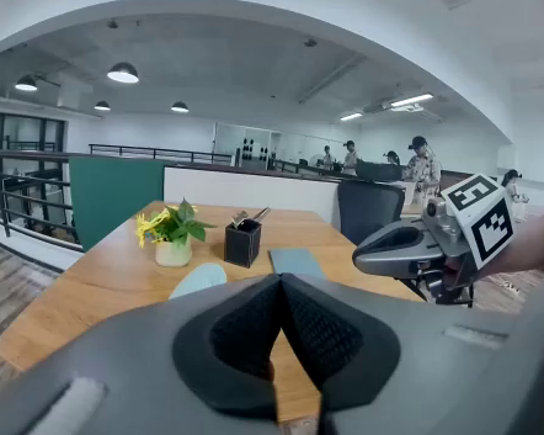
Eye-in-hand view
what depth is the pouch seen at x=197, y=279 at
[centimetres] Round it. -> 40 centimetres
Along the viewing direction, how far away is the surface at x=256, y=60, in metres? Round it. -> 2.98 metres
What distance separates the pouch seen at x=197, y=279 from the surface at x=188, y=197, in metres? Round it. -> 0.76 metres
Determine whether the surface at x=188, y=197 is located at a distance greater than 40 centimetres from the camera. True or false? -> True
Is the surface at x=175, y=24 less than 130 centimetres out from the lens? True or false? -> False
